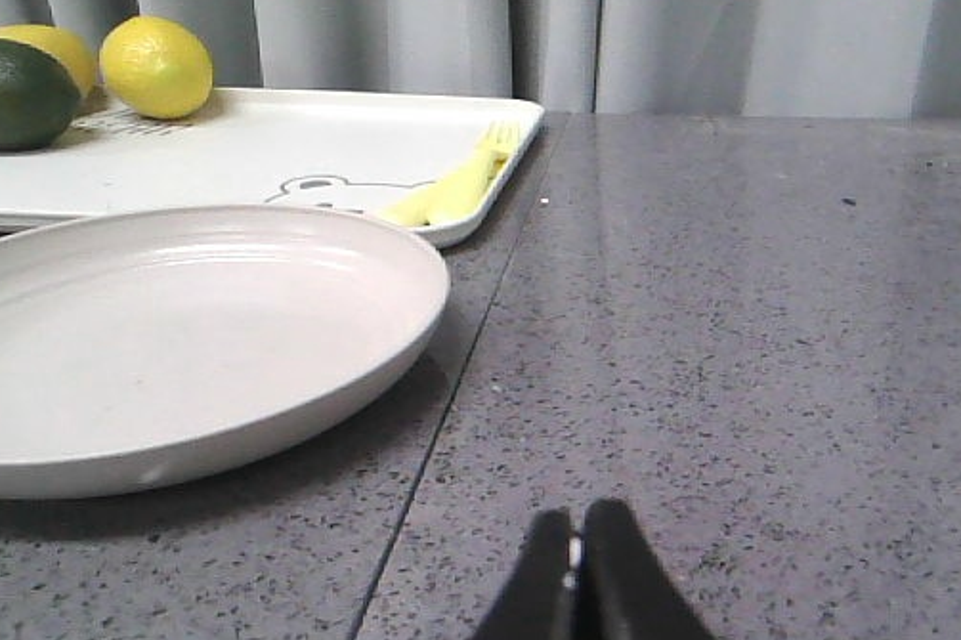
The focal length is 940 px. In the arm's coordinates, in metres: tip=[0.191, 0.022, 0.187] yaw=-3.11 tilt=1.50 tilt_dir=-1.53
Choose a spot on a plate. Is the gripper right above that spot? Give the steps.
Plate: pixel (167, 346)
Where the gripper would land: below the picture
Error right in the picture ≈ -0.157 m
Error up in the picture ≈ 0.216 m
Picture right, in the arm's axes = (cos(yaw), sin(yaw)) = (cos(-3.11), sin(-3.11)) = (-1.000, -0.032)
Picture up, in the arm's axes = (-sin(yaw), cos(yaw)) = (0.032, -1.000)
Move = error right · picture right + error up · picture up = -0.157 · (-1.000, -0.032) + 0.216 · (0.032, -1.000) = (0.164, -0.211) m
Goal = tip + move = (0.191, 0.022) + (0.164, -0.211) = (0.355, -0.189) m
Distance to move = √(0.164² + (-0.211)²) = 0.267 m
Lined up (within 0.02 m)? 0.267 ≥ 0.02, so no
